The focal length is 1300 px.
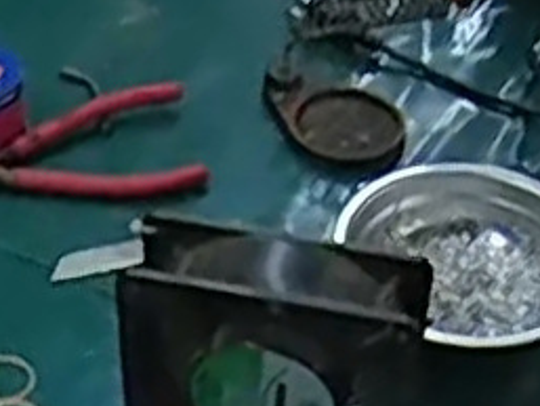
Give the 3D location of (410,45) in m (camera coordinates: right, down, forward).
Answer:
(0.087, -0.097, 0.806)

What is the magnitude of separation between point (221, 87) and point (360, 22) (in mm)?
95

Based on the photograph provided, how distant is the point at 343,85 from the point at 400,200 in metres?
0.152

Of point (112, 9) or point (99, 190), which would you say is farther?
point (112, 9)

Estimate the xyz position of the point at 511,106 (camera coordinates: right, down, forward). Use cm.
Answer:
(14.3, -5.7, 76.8)

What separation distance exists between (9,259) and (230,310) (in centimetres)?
20.6

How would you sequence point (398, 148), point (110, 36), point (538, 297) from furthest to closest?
point (110, 36) → point (398, 148) → point (538, 297)

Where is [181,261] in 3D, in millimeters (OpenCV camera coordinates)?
(-36, 24, 526)

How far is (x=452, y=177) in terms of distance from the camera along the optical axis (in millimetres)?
673

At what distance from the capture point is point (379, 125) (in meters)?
0.752

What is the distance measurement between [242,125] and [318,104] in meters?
0.048

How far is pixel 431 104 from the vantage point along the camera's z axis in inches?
30.41

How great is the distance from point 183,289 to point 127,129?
27.5 cm

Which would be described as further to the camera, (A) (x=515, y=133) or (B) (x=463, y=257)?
(A) (x=515, y=133)

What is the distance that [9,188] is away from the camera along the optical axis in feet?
2.317

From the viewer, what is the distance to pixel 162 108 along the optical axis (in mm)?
765

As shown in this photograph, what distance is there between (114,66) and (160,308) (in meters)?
0.322

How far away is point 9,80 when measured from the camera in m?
0.723

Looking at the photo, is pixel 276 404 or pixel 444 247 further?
pixel 444 247

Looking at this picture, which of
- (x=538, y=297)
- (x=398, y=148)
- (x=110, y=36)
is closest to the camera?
(x=538, y=297)

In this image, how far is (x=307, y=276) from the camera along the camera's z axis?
0.504 metres

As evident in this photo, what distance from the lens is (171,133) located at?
762 mm

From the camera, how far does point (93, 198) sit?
703 mm
